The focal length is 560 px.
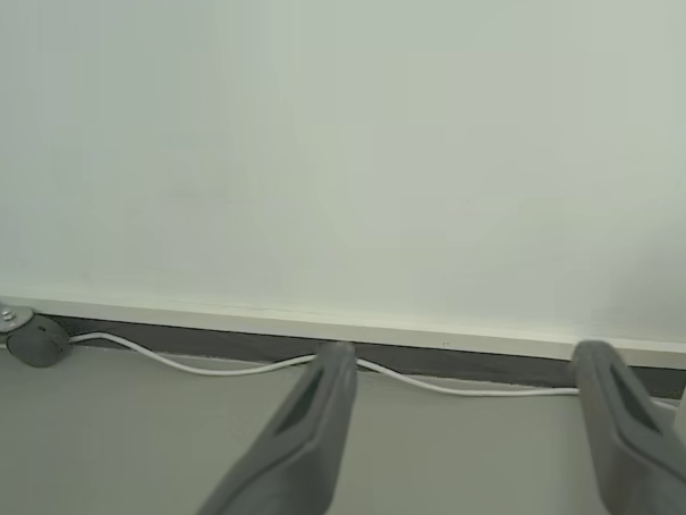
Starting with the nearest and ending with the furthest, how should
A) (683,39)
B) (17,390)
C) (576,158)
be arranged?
(683,39) → (576,158) → (17,390)

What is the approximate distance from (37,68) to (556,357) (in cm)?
48.1

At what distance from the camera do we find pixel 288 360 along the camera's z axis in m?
0.572

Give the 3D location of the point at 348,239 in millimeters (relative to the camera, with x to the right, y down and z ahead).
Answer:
(7, -14, 488)

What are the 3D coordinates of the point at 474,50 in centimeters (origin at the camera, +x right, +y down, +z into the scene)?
(8.8, -13.6, 37.3)

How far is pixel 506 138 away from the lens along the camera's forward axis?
398 mm

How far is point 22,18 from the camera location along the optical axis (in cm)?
46.2

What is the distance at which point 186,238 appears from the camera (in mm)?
540

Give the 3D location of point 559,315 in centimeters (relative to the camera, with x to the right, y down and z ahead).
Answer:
(18.9, 5.0, 46.6)

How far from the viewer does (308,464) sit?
0.086 metres

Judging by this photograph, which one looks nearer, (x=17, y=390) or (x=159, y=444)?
(x=159, y=444)

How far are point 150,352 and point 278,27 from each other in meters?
0.364

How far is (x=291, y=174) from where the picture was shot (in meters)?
0.469

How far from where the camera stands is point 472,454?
449 mm

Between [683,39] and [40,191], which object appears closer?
[683,39]

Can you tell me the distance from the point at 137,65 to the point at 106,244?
7.32 inches

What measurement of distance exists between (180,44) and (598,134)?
301 millimetres

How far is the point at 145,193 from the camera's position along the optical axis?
1.712 feet

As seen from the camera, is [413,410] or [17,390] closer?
[413,410]

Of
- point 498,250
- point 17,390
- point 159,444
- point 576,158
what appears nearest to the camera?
point 576,158

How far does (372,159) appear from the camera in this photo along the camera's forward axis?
0.439 m

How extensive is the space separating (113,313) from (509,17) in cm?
46.5

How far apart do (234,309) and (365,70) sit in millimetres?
273
